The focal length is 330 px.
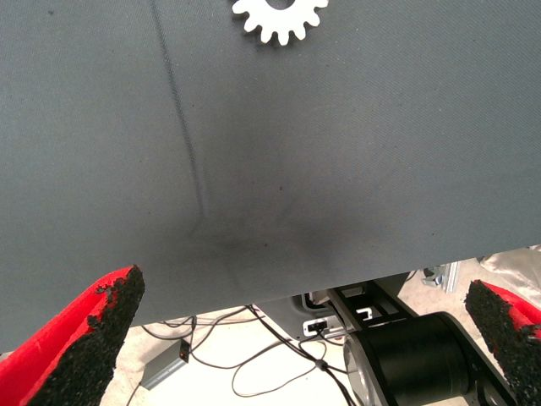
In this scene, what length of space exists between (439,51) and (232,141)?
117mm

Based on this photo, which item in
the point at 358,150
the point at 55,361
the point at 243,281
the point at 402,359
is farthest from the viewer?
the point at 402,359

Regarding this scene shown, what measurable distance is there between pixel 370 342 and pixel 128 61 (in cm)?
46.8

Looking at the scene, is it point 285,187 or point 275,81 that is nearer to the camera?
point 275,81

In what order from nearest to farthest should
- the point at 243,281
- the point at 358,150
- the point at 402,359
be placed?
the point at 358,150 → the point at 243,281 → the point at 402,359

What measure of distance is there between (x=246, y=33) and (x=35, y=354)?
5.73 inches

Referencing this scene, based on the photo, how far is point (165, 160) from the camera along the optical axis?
0.561 ft

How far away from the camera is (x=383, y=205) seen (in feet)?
0.662

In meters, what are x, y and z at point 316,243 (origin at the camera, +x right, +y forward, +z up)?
(0.025, 0.205, -0.023)

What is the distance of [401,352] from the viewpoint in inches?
18.12

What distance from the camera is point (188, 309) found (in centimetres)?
21.1

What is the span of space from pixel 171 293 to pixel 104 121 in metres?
0.107

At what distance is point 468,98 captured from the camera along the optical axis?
0.182m

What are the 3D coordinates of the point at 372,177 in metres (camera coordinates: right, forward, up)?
(0.056, 0.193, 0.017)

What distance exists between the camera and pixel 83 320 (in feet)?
0.242

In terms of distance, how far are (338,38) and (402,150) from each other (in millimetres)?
72

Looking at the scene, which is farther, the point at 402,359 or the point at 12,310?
the point at 402,359

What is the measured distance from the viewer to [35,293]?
0.191 m

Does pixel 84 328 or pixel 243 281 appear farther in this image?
pixel 243 281

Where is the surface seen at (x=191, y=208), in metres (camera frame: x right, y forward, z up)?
(-0.047, 0.184, -0.001)

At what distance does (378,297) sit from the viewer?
715mm

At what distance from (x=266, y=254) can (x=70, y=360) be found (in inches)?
5.60

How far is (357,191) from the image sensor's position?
0.641 feet
